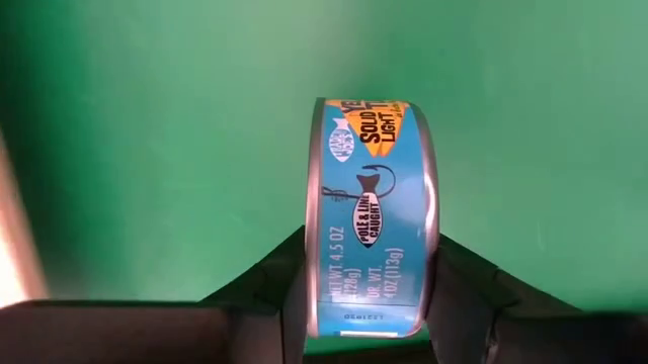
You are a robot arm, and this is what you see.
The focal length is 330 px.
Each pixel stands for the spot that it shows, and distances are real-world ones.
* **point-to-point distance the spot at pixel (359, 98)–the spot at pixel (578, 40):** 0.10 metres
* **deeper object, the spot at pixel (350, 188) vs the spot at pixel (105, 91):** The spot at pixel (105, 91)
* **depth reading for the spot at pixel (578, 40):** 0.15 metres
